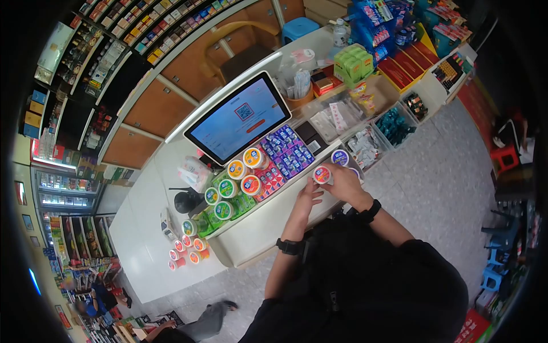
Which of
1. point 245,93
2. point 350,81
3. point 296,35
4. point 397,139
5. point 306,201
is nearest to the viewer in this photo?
point 245,93

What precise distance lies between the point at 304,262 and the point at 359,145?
0.48m

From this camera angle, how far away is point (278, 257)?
0.41 m

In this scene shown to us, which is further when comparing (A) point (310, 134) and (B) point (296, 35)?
(B) point (296, 35)

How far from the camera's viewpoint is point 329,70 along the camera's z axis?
545 mm

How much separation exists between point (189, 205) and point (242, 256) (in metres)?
0.30

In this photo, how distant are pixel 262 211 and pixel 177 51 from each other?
141.1 centimetres

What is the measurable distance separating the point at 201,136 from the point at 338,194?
37.7 cm

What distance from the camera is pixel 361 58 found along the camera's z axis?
1.468 feet

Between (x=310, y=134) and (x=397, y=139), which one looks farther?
(x=397, y=139)

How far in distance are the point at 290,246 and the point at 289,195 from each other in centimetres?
21.4

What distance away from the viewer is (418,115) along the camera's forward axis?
27.77 inches

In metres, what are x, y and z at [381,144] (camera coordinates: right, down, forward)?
(0.425, -0.123, 0.648)

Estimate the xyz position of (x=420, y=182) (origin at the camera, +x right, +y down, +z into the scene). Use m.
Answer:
(1.329, 0.090, 1.276)

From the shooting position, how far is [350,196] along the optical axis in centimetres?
40.8

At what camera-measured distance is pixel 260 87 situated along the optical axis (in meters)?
0.38

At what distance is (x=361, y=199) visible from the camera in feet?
1.30

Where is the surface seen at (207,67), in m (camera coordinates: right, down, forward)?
(-0.619, -0.886, 1.189)

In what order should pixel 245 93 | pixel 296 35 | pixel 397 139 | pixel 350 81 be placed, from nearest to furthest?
pixel 245 93
pixel 350 81
pixel 397 139
pixel 296 35

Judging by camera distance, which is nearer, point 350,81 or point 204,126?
point 204,126

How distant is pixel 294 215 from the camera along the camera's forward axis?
1.378ft

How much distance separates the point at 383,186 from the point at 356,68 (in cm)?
118.2

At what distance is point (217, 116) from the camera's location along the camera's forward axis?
0.38m
